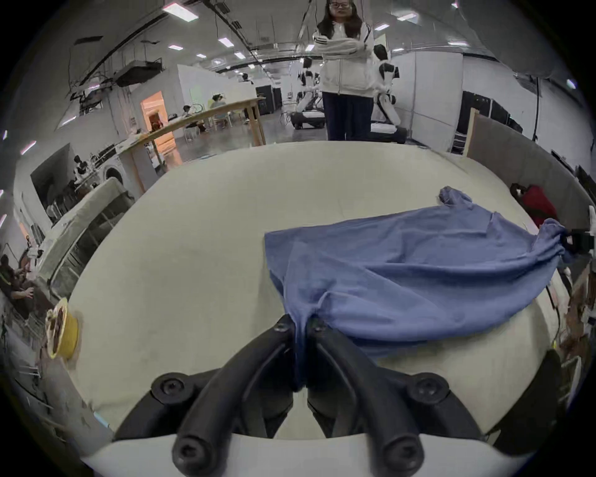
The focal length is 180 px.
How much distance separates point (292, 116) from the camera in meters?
2.989

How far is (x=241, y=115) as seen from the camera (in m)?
4.911

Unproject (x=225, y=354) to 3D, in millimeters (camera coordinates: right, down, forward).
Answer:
(-95, 151, 188)

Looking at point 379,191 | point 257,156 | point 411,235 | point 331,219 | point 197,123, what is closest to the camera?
point 411,235

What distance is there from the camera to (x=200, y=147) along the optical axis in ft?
11.560

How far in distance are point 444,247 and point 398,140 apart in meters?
2.438

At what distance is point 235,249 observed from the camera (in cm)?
32.4

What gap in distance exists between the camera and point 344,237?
0.304 metres

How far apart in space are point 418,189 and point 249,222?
491mm

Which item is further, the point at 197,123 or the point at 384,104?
the point at 197,123

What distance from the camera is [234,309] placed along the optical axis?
0.235 meters

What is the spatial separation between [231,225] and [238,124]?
242.43 inches

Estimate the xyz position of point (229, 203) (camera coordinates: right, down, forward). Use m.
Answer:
(-0.186, -0.096, 0.449)

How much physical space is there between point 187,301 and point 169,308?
0.041m

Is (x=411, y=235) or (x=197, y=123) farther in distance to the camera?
(x=197, y=123)

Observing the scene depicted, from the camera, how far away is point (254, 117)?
145.3cm

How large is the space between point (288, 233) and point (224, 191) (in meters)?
0.309

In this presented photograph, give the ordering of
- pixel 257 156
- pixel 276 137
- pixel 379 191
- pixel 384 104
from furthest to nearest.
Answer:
pixel 276 137
pixel 384 104
pixel 257 156
pixel 379 191

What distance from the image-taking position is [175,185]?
2.067 feet

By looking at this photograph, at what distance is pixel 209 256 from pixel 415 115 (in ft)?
12.101

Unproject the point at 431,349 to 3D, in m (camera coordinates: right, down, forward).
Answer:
(0.168, 0.139, 0.151)

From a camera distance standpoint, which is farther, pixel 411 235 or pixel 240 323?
pixel 411 235

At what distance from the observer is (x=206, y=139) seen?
13.493 feet
